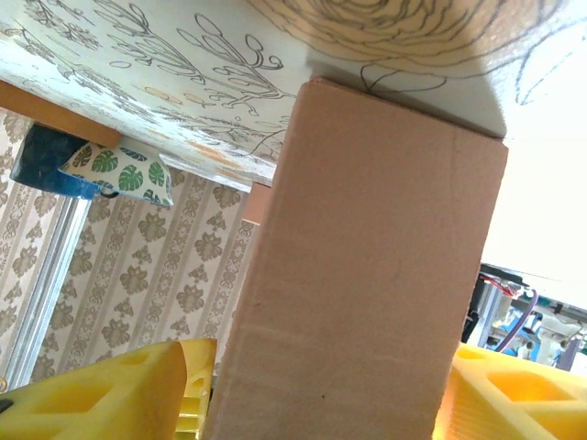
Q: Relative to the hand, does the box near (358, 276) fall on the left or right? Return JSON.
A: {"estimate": "right"}
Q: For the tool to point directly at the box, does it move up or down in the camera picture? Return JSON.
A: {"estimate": "up"}
